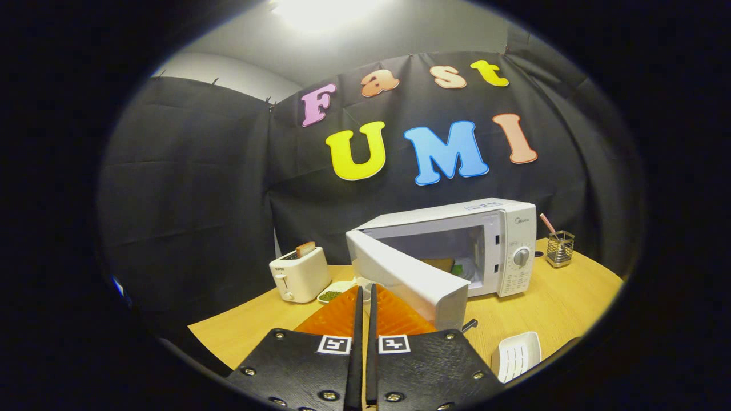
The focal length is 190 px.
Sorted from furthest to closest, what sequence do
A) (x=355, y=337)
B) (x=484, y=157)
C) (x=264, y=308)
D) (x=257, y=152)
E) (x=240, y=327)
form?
(x=257, y=152)
(x=484, y=157)
(x=264, y=308)
(x=240, y=327)
(x=355, y=337)

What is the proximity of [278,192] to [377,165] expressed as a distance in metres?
0.633

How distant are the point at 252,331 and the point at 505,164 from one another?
1.137m

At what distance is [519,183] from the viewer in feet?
2.057

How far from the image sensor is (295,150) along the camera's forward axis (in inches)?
39.25

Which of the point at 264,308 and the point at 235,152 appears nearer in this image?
the point at 264,308

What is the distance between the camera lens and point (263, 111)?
99.9 centimetres

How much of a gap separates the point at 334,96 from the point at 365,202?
2.588ft

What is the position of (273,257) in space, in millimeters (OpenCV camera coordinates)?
(-588, 310, 1003)

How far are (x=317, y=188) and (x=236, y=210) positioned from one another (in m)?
0.484

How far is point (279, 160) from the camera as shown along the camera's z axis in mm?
1030

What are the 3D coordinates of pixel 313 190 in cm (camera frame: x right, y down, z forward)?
(-30.2, -13.3, 96.2)

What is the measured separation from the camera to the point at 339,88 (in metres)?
0.904

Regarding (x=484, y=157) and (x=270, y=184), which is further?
(x=270, y=184)

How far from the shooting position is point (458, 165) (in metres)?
0.726

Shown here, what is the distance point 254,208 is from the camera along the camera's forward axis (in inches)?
36.81

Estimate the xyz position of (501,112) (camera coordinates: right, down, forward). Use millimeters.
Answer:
(646, -570, 619)

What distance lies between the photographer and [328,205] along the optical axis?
3.087 ft

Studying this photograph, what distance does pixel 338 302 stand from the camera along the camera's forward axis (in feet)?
0.376

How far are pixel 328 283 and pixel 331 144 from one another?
0.771 meters

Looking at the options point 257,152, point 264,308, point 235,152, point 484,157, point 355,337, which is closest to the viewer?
point 355,337

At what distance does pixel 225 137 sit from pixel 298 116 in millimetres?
491
